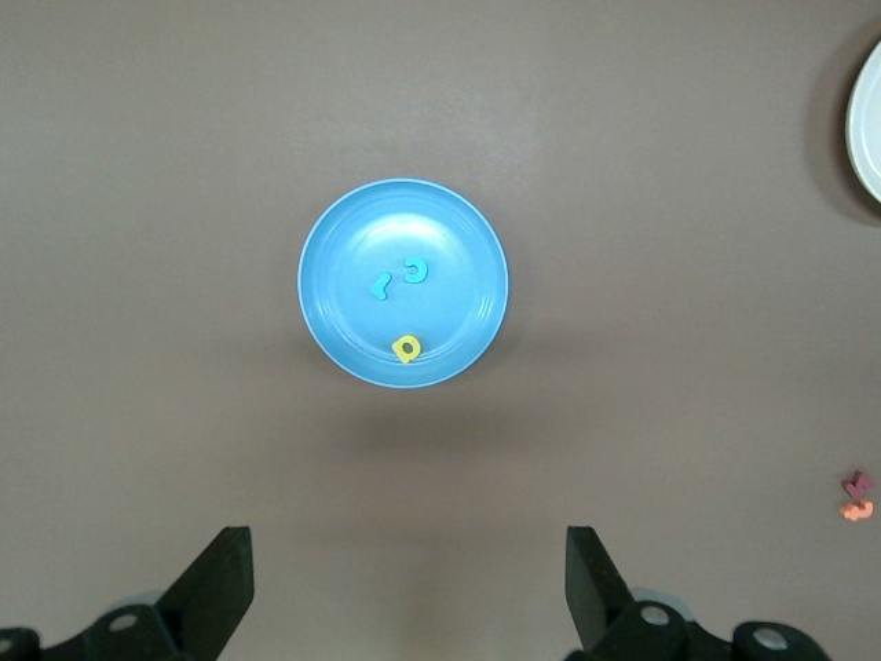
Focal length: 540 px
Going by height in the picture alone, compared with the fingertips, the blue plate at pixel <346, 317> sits higher.
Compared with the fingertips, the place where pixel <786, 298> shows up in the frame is higher.
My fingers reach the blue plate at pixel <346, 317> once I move 87 millimetres left, 49 millimetres up and 363 millimetres forward.
